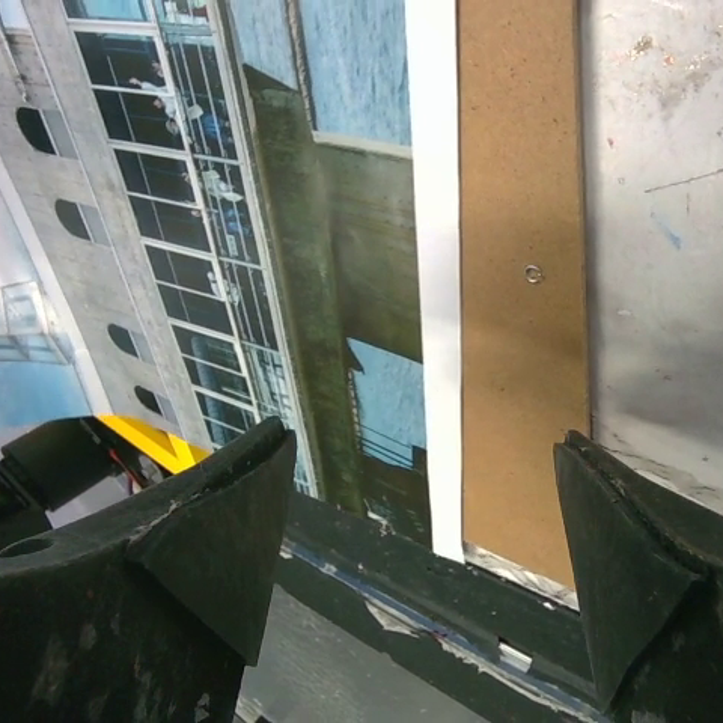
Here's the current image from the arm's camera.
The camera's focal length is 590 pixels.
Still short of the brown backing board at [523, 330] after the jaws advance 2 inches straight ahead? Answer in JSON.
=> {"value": false}
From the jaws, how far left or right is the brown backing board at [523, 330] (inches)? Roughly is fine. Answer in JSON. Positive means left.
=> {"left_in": -1}
